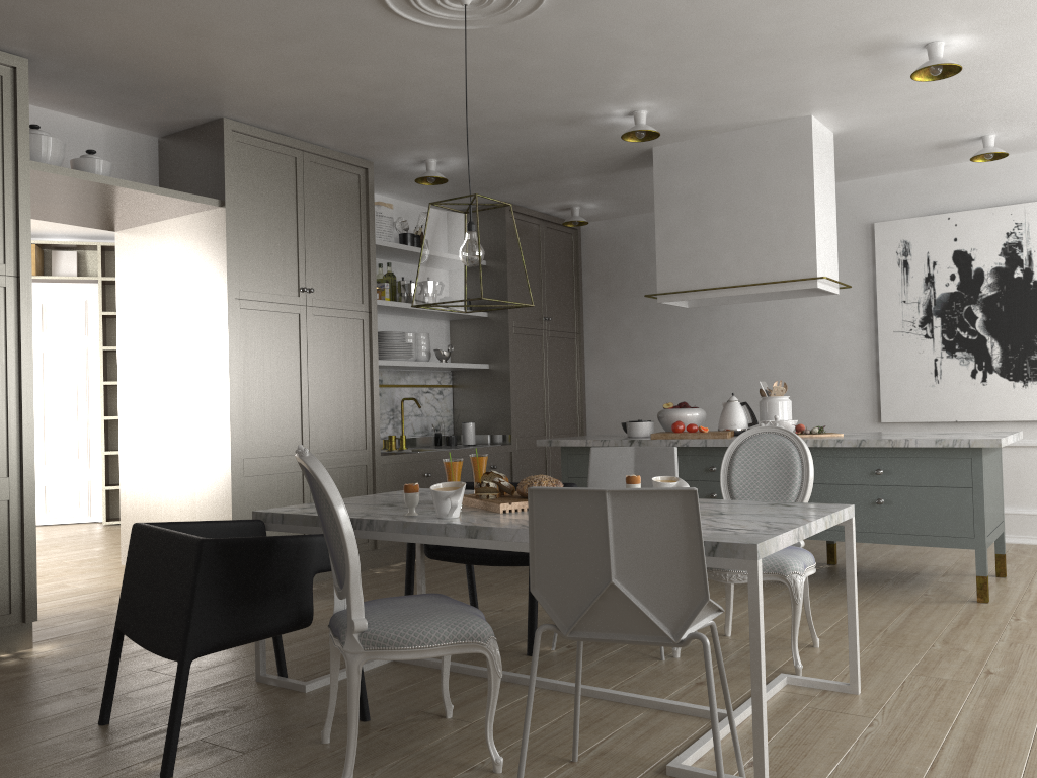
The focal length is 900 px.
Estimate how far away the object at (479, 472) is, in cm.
323.6
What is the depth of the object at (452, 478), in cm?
298.3
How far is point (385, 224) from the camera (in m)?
5.924
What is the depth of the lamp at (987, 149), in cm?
509.6
